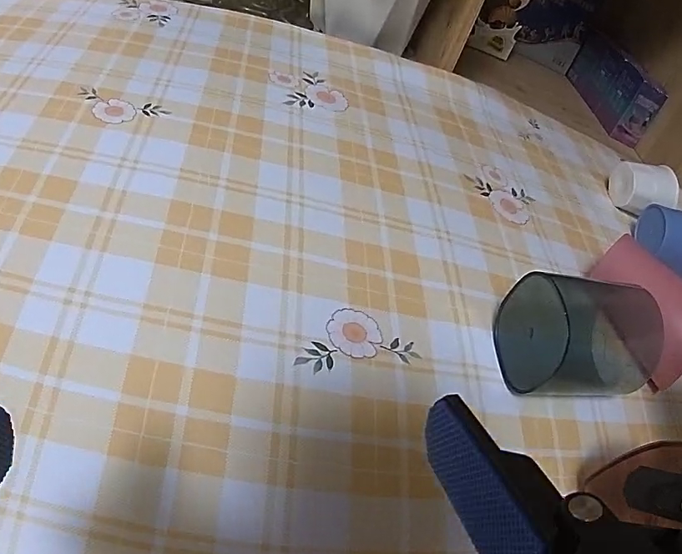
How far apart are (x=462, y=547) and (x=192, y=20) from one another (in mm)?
479

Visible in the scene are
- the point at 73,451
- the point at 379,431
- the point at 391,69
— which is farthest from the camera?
the point at 391,69

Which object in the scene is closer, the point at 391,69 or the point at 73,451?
the point at 73,451

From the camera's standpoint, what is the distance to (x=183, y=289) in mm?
246

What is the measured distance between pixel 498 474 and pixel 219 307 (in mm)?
185

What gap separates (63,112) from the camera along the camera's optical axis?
29.6 cm

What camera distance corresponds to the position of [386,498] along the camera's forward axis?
21.8 centimetres

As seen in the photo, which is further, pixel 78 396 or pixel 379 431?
pixel 379 431

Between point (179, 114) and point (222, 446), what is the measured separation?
23.5 cm

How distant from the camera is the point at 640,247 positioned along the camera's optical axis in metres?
0.344

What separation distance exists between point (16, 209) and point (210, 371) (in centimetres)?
14.1

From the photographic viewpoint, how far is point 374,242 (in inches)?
12.54

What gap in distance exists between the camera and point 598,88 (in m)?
0.749

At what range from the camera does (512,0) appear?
66.1 centimetres

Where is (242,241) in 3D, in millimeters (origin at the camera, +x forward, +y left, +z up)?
(280, 54, 20)

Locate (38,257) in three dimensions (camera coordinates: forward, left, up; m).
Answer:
(0.224, 0.149, 0.009)

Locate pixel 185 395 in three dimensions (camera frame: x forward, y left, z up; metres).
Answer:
(0.213, 0.066, -0.052)

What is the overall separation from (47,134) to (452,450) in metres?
0.298

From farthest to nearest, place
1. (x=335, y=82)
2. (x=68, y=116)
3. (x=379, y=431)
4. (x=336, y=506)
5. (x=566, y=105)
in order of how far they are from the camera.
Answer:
(x=566, y=105), (x=335, y=82), (x=68, y=116), (x=379, y=431), (x=336, y=506)

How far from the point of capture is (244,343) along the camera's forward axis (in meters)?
0.240

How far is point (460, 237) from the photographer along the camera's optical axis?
0.355 meters

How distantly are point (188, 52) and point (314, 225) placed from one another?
8.31 inches
